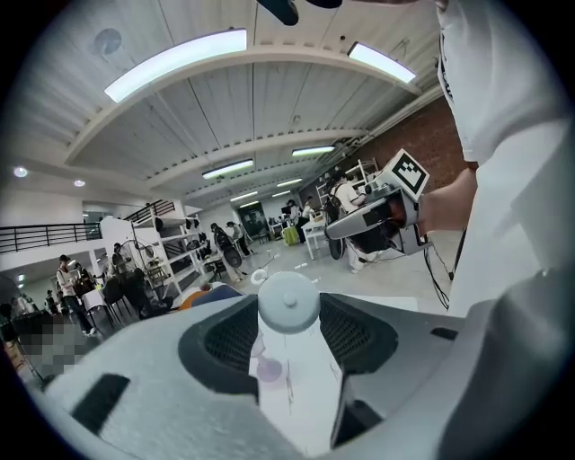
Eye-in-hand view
<question>What is the distance between the camera and the round case located at (287, 302)?</question>
<answer>0.09 meters.</answer>
<question>Estimate the extra distance from the camera to the spot at pixel (261, 163) compared with the spot at pixel (172, 284).</question>
<answer>1.89 meters.</answer>
<question>I need to know which of the spot at pixel (182, 303) and the spot at pixel (269, 128) is farther from the camera.</question>
<answer>The spot at pixel (269, 128).</answer>
<question>Looking at this photo, what's the depth of the spot at pixel (216, 140)?</question>
<answer>2.18 meters.</answer>
<question>what's the real distance the spot at pixel (216, 140) to the spot at pixel (172, 284)</question>
<answer>2.90 meters.</answer>
